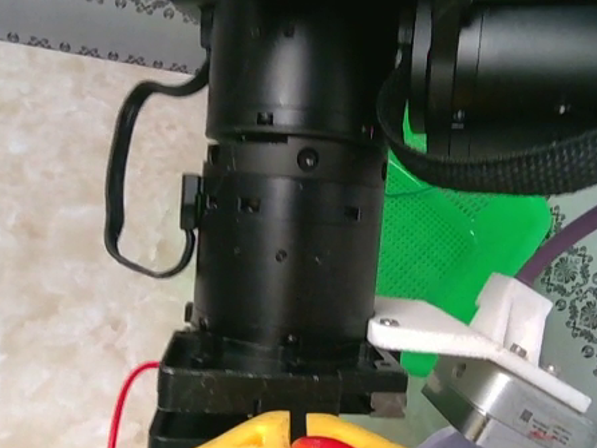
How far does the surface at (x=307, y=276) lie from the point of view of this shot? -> 138mm
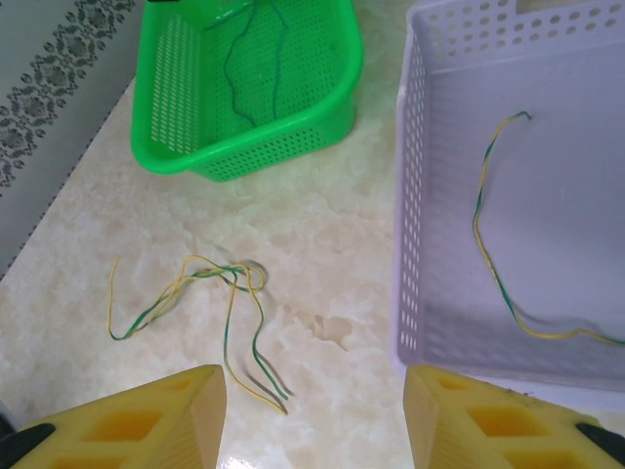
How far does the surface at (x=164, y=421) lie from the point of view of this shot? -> 66mm
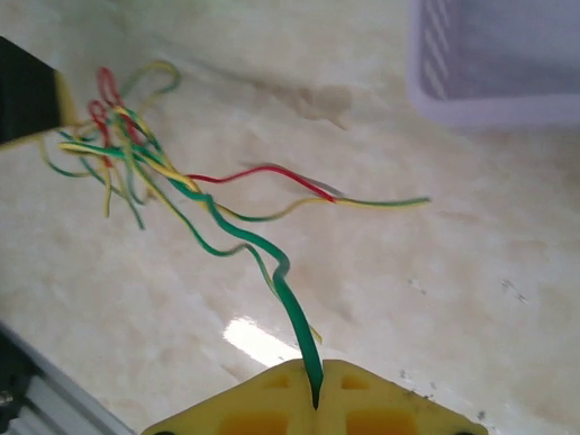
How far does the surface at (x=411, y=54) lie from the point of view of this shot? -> 183mm
